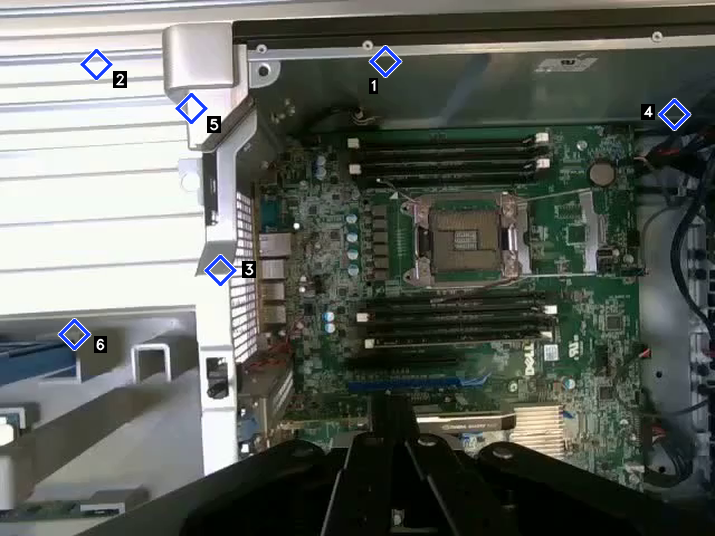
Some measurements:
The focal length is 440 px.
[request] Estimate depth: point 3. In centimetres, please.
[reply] 20.9
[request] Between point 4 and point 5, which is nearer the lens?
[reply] point 5
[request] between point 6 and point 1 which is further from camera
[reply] point 6
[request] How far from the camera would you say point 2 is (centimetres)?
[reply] 37.3
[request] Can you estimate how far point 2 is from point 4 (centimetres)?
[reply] 47.5
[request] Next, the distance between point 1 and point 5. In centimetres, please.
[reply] 9.8
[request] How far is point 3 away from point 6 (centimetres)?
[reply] 20.9
